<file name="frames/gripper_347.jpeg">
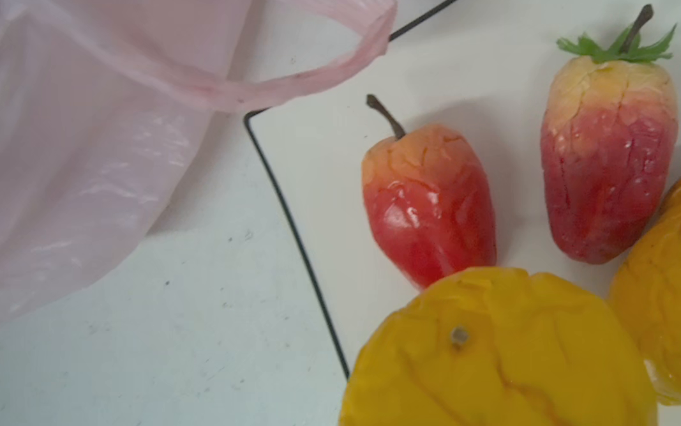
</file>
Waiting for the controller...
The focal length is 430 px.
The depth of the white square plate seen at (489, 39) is 7.6 inches.
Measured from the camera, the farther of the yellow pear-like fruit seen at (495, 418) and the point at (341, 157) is the point at (341, 157).
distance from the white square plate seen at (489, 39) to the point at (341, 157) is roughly 3.6 inches
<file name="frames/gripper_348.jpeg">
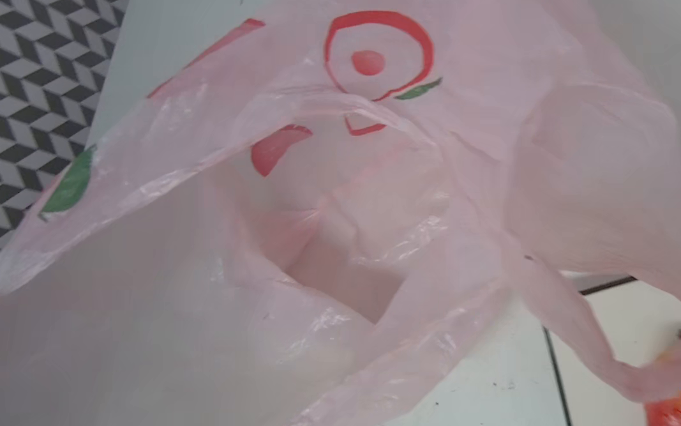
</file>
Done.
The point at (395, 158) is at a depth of 13.6 inches.
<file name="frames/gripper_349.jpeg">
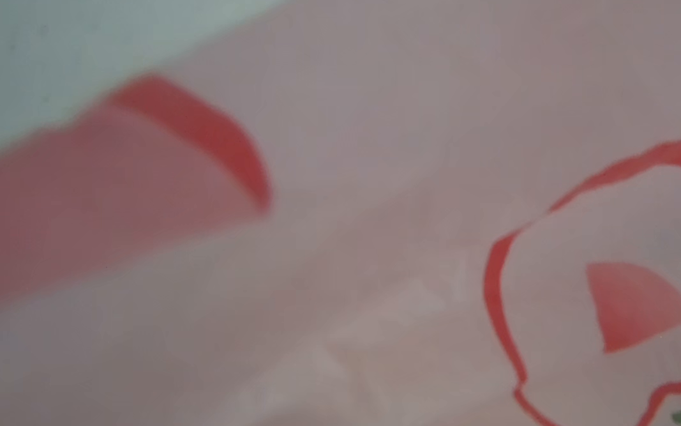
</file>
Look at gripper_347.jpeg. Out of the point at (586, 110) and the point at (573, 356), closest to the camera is the point at (573, 356).
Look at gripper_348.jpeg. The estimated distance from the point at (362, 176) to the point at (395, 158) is 1.3 inches.
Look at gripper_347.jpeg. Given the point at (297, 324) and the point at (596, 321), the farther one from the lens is the point at (297, 324).
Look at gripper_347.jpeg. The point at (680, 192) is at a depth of 5.2 inches.
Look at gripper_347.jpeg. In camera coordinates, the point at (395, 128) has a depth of 7.4 inches.
